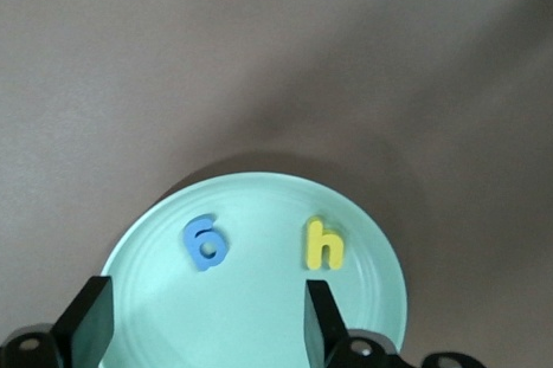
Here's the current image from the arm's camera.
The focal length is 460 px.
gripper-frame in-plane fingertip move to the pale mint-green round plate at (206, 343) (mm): 12 to the left; 91 down
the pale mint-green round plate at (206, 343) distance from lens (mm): 314
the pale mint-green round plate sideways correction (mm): 12 to the left
